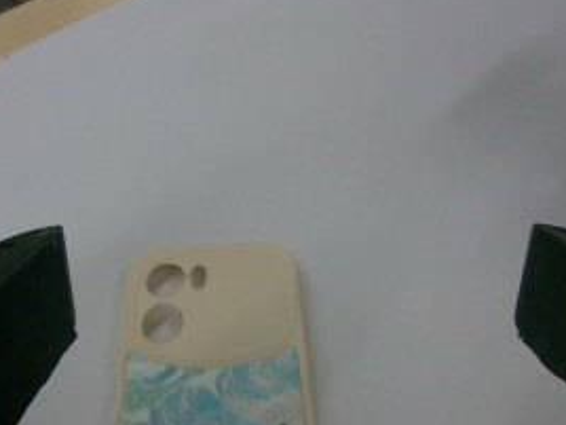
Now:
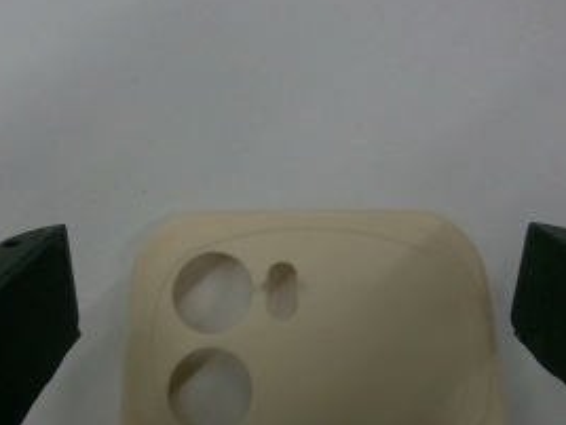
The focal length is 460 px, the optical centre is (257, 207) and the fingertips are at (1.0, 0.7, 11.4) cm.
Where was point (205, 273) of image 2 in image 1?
[166, 279]
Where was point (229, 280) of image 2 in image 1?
[176, 279]
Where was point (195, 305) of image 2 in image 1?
[160, 292]
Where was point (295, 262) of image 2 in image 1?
[205, 264]
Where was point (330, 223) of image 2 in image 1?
[225, 247]
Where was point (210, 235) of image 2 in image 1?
[165, 256]
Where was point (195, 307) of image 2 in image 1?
[159, 292]
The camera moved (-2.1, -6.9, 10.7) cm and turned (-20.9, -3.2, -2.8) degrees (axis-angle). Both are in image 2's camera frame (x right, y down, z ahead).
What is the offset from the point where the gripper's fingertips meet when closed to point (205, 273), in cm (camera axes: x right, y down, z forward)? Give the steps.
In image 1: (166, 279)
Lens distortion: small
Without the rotation = (166, 279) rotated by (20.9, 3.2, 2.8) degrees = (193, 105)
Disparity in y = 105 − 273 = -168 px
Pixels from centre = 105 − 207 = -102 px
Depth = (focal length × move down − pixels from centre × move ahead) ÷ disparity = (460 × (-6.9) − (-102) × 10.7) ÷ (-168) = (-3174 − (-1091.4)) ÷ (-168) = -2082.6 ÷ (-168) = 12.4 cm
Right of the camera = (x − centre x) × depth ÷ focal length = (205 − 257) × 12.4 ÷ 460 = -1.4 cm
Down from the camera = (y − centre y) × depth ÷ focal length = (273 − 207) × 12.4 ÷ 460 = 1.8 cm
Offset = (right, down, depth) − fingertips = (-1.4, 1.8, 12.4) − (1.0, 0.7, 11.4) = (-2.4, 1.1, 1.0) cm
Between the fingers? maybe
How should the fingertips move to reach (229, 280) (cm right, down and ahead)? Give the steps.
In image 1: (176, 279)
Lens distortion: small
Without the rotation = (176, 279) rotated by (20.9, 3.2, 2.8) degrees = (202, 106)
Disparity in y = 106 − 280 = -174 px
Pixels from centre = 106 − 207 = -101 px
Depth = (focal length × move down − pixels from centre × move ahead) ÷ disparity = (460 × (-6.9) − (-101) × 10.7) ÷ (-174) = (-3174 − (-1080.7)) ÷ (-174) = -2093.3 ÷ (-174) = 12.0 cm
Right of the camera = (x − centre x) × depth ÷ focal length = (229 − 257) × 12.0 ÷ 460 = -0.7 cm
Down from the camera = (y − centre y) × depth ÷ focal length = (280 − 207) × 12.0 ÷ 460 = 1.9 cm
Offset = (right, down, depth) − fingertips = (-0.7, 1.9, 12.0) − (1.0, 0.7, 11.4) = (-1.7, 1.2, 0.6) cm
Between the fingers? maybe
